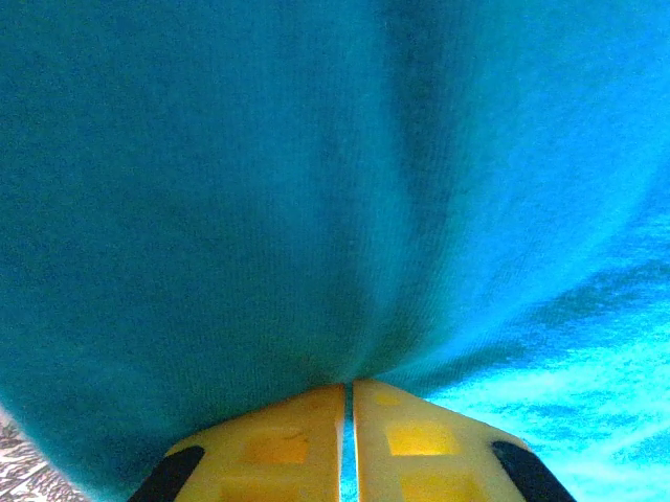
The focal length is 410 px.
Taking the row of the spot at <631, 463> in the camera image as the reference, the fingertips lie above it.
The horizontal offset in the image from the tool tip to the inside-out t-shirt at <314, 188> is 0.6 cm left.
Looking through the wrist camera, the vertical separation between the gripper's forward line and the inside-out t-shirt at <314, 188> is 5.3 cm up.
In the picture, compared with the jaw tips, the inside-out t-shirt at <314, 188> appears higher.
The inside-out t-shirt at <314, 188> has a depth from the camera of 6.4 cm.
